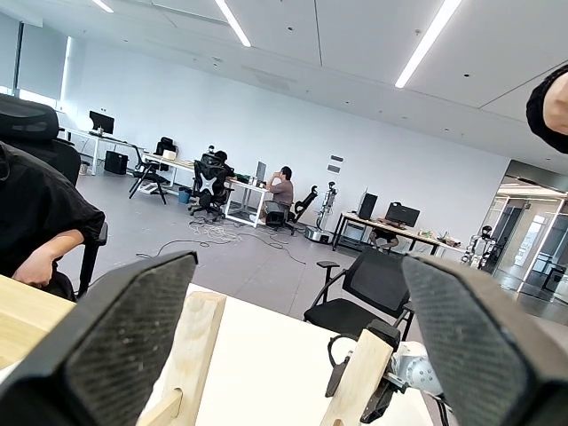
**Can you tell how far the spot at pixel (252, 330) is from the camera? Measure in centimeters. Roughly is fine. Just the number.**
64

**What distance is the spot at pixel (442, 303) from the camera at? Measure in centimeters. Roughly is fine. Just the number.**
7

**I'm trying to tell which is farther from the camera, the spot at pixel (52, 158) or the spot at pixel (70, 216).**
spot at pixel (52, 158)

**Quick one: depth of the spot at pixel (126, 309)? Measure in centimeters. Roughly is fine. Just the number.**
6

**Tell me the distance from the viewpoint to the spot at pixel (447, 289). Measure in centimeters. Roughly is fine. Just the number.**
7

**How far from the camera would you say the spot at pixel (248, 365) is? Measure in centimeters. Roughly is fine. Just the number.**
53

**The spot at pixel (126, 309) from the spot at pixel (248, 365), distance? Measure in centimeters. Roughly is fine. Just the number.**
53

